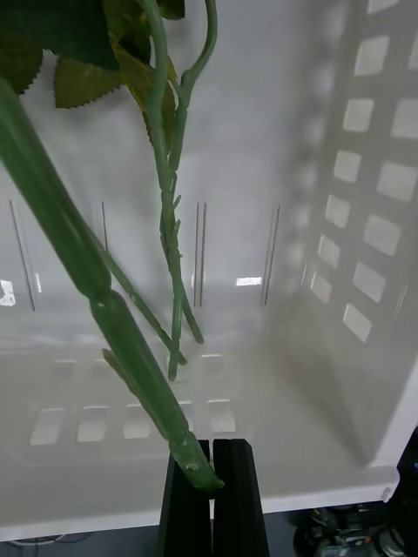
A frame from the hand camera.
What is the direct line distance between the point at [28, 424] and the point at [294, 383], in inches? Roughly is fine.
That's roughly 7in.
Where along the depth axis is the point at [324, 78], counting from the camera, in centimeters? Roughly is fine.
Approximately 18cm.
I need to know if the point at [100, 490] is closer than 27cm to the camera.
yes
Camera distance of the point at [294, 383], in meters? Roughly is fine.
It's about 0.23m away.
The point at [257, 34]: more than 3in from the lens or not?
yes
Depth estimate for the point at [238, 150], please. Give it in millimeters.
The depth is 192mm.
